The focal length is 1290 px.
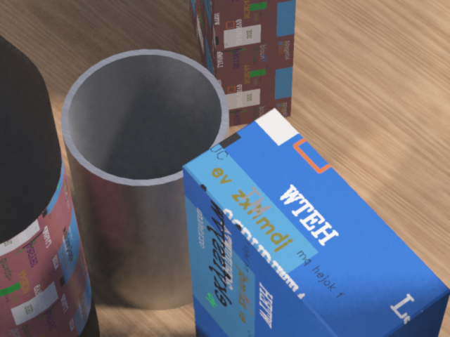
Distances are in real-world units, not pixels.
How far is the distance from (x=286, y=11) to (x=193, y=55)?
10.9cm

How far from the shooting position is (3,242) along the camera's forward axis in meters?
0.47

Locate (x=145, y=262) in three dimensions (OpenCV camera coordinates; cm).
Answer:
(-3.6, 4.3, 58.6)

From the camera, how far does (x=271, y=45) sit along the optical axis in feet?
2.08

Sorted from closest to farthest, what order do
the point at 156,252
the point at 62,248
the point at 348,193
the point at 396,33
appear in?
the point at 348,193
the point at 62,248
the point at 156,252
the point at 396,33

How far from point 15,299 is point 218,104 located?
4.89 inches

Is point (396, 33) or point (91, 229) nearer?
point (91, 229)

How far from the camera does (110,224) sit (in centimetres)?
56.4

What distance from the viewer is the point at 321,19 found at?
724 mm

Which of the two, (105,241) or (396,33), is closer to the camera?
(105,241)

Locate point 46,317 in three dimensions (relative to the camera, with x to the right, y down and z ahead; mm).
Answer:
(-74, 62, 535)

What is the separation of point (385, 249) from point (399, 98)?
10.80 inches

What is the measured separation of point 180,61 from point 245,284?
14.0cm

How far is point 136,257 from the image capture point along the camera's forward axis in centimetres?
58.3

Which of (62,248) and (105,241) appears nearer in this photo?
(62,248)

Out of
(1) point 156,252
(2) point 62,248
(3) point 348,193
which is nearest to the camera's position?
(3) point 348,193

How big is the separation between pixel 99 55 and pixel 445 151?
196 millimetres

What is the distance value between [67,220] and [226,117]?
0.280 ft

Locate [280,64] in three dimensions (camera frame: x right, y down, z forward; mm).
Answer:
(28, -52, 647)

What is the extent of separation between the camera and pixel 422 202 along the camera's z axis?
656 mm

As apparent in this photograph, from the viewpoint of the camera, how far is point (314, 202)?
17.31 inches

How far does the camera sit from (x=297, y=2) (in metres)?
0.73

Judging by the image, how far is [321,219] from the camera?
17.16 inches
